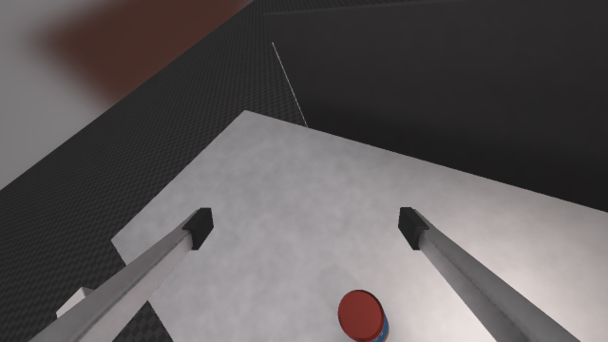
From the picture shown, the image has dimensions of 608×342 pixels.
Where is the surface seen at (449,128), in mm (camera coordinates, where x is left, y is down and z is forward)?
(-501, -145, 841)

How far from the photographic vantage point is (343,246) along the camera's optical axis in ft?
1.780

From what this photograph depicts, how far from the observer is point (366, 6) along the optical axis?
0.709 m

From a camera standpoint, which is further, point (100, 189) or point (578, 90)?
point (100, 189)

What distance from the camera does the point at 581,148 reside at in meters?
0.644

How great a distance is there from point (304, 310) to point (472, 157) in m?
0.785

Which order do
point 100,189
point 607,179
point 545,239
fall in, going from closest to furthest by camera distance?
point 545,239 → point 607,179 → point 100,189

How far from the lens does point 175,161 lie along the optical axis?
7.121 feet

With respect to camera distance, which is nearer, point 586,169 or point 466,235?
point 466,235

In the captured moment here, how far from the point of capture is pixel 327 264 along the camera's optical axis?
0.530 meters

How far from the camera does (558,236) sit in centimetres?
43.2

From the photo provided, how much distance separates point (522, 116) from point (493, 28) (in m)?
0.264

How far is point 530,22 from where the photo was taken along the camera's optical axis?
1.706ft

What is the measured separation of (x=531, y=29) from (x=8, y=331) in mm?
2945

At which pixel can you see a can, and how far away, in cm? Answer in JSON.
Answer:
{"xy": [363, 317], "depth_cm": 34.6}

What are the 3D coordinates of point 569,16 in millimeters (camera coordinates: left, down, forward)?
(-521, -303, 481)

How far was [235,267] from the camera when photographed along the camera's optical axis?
59.6 centimetres

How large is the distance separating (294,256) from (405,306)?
0.803 ft
